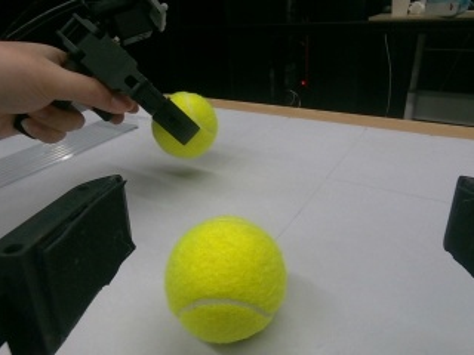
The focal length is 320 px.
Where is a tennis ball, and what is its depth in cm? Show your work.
Pixel: (224, 272)
Endpoints: (182, 236), (269, 323)
Apparent size = sqrt((269 - 182)**2 + (323 - 236)**2) = 123 px
True size ~ 6.3 cm
Depth = focal length * true size / apparent size = 320 * 6.3 / 123 = 16.4 cm
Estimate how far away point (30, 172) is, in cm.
38.7
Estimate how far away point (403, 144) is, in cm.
38.4
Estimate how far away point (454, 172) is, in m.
0.322
